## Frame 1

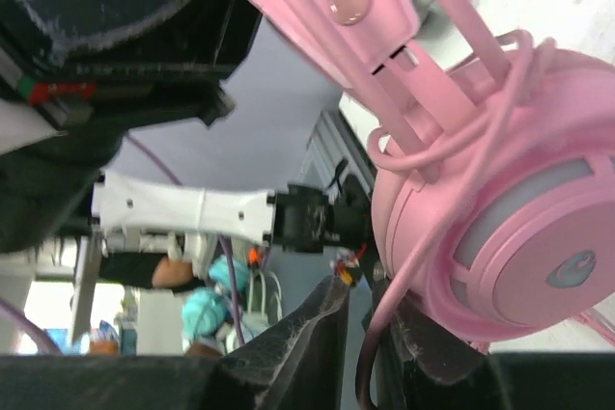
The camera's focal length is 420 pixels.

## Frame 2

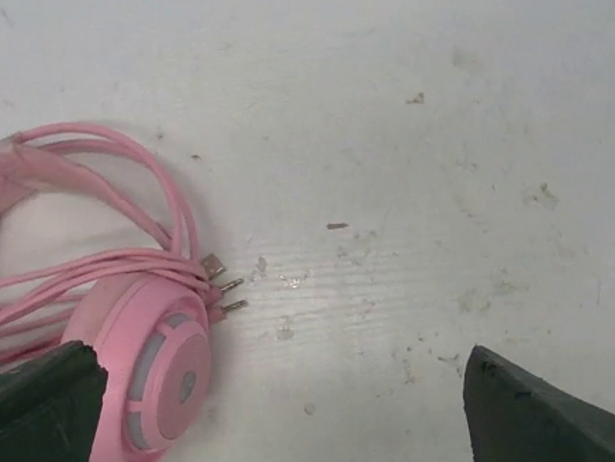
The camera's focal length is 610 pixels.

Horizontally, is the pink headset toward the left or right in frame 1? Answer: right
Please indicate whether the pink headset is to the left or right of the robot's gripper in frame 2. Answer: left
